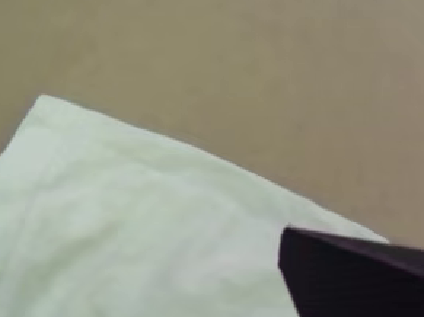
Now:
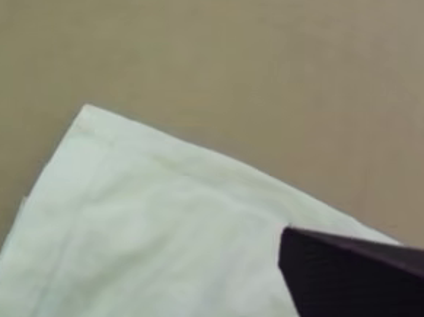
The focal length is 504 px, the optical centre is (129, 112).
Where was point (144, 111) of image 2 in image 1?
[101, 99]
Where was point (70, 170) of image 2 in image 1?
[25, 159]
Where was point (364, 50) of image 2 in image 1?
[325, 33]
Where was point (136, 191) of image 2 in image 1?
[89, 177]
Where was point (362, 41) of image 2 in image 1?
[322, 24]
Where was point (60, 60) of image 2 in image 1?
[19, 52]
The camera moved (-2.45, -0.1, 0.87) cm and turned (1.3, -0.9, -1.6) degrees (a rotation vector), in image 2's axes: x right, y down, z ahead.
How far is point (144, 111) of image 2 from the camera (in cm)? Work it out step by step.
In image 1: (101, 99)
Lens distortion: small
Without the rotation = (101, 99) rotated by (-1.3, 0.9, 1.6) degrees = (109, 110)
Disparity in x = 109 − 144 = -35 px
Pixels from centre = 109 − 129 = -20 px
Depth = (focal length × move right − pixels from centre × move ahead) / disparity = (504 × (-2.45) − (-20) × 0.87) / (-35) = (-1234.8 − (-17.4)) / (-35) = -1217.4 / (-35) = 34.8 cm
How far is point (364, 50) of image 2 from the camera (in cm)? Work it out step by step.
In image 1: (325, 33)
Lens distortion: too large to triangulate
Depth ≈ 38.5 cm
